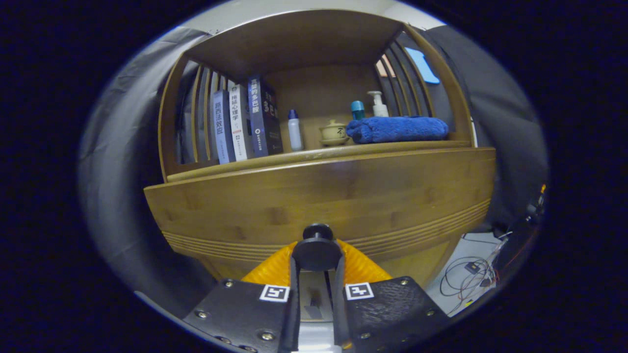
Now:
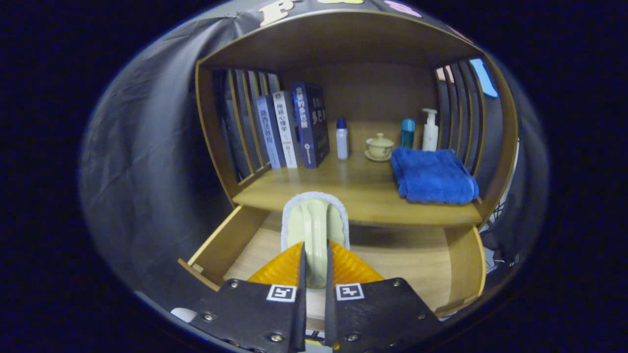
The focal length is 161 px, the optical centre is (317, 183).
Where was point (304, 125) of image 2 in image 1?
[255, 110]
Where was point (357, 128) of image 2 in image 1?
[310, 124]
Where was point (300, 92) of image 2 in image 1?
[254, 82]
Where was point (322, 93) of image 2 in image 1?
[275, 94]
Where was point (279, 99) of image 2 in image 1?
[235, 91]
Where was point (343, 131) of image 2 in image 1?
[295, 121]
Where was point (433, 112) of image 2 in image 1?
[379, 93]
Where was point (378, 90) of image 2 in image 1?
[325, 88]
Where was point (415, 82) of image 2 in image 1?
[359, 77]
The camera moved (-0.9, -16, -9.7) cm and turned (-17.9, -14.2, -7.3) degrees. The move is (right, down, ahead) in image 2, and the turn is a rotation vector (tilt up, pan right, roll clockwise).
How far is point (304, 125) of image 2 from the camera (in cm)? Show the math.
Match in image 1: (255, 110)
Lens distortion: too large to triangulate
Depth by eye ≈ 39.1 cm
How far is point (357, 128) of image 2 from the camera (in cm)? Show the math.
Match in image 1: (310, 124)
Lens distortion: too large to triangulate
Depth by eye ≈ 51.0 cm
